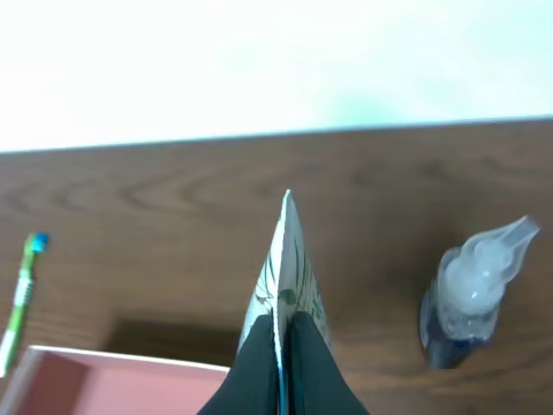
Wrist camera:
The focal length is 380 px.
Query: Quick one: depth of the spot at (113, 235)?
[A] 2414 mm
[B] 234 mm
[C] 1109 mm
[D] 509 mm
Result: D
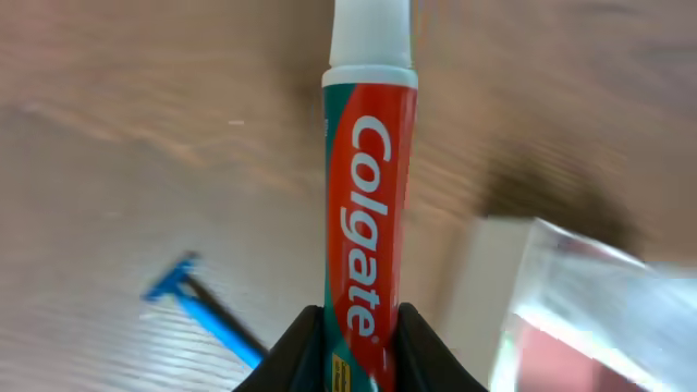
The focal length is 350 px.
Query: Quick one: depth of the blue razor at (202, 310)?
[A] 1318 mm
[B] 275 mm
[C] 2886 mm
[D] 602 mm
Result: B
